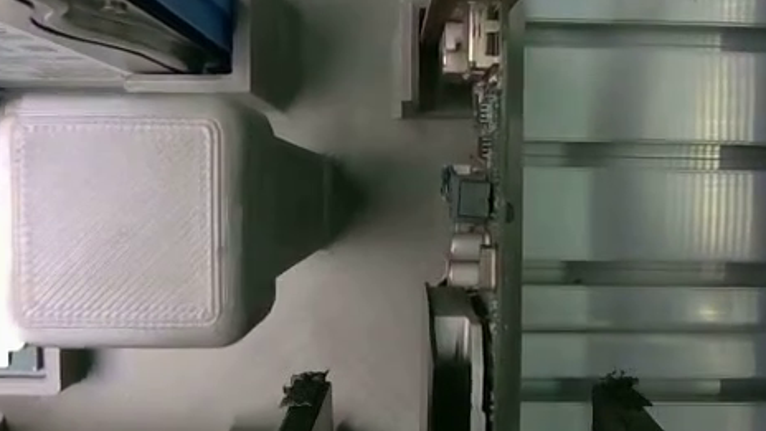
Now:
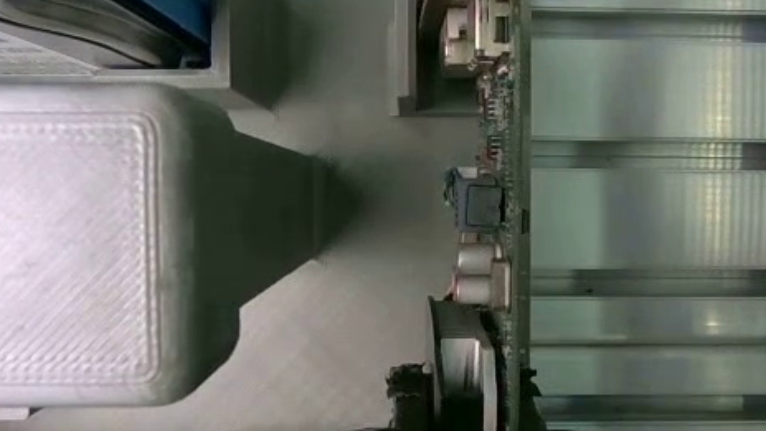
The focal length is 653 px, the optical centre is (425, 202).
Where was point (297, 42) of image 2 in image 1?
[309, 48]
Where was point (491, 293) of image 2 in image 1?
[479, 275]
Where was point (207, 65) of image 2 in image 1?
[227, 70]
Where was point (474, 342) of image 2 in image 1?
[464, 320]
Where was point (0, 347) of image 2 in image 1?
[97, 298]
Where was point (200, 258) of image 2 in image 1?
[250, 232]
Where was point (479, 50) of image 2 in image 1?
[472, 62]
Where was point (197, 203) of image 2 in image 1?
[248, 189]
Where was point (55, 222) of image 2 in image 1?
[141, 201]
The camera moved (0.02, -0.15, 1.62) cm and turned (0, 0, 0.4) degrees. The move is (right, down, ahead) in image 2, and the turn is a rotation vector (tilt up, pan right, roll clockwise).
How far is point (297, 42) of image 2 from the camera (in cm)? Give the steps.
In image 1: (309, 48)
Lens distortion: small
Corrected for the turn = (309, 48) rotated by (0, 0, -0.4) degrees = (308, 49)
Disparity in x = 308 - 297 = 11 px
Pixels from centre = 308 - 425 = -117 px
Depth = (focal length * move right - pixels from centre * move ahead) / disparity = (653 * 0.02 - (-117) * 1.62) / 11 = (13.06 - (-189.54)) / 11 = 202.6 / 11 = 18.4 cm
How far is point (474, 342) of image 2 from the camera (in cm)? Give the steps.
In image 1: (464, 320)
Lens distortion: small
Corrected for the turn = (464, 320) rotated by (0, 0, -0.4) degrees = (465, 320)
Disparity in y = 320 - 342 = -22 px
Pixels from centre = 320 - 202 = 118 px
Depth = (focal length * move down - pixels from centre * move ahead) / disparity = (653 * (-0.15) - 118 * 1.62) / (-22) = (-97.95 - 191.16) / (-22) = -289.11 / (-22) = 13.1 cm
